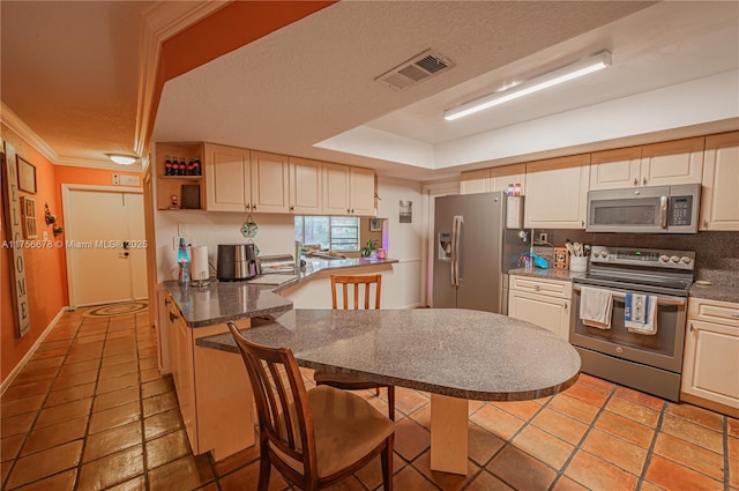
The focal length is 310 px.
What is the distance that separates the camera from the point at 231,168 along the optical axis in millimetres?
2824

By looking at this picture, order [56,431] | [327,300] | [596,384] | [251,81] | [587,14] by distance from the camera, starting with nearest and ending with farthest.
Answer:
[587,14], [251,81], [56,431], [596,384], [327,300]

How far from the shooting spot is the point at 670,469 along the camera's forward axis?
1.72m

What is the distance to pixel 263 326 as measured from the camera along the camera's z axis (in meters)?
1.70

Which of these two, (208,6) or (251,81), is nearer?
(208,6)

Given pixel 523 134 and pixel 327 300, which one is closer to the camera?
pixel 523 134

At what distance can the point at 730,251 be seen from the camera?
2535 mm

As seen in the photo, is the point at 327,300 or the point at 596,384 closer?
the point at 596,384

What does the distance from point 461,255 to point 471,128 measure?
1418 millimetres

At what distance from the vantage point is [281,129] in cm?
235

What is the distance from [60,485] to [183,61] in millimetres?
2235

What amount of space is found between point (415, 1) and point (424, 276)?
4.30 m

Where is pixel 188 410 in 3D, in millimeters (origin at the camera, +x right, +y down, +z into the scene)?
(-1041, 951, 1772)

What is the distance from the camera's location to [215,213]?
9.93 ft

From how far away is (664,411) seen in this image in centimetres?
226

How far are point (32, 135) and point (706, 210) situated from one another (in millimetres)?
6406

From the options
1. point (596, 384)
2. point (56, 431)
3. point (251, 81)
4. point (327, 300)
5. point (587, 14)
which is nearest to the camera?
point (587, 14)

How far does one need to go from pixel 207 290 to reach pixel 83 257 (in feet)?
13.5

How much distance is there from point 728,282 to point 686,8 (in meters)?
2.28

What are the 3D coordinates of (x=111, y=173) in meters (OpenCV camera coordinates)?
(-4.14, -1.15, 4.94)

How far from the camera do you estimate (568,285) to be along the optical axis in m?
2.90

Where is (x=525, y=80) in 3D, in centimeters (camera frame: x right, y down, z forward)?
(111, -117, 218)

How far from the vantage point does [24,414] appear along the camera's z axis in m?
2.20
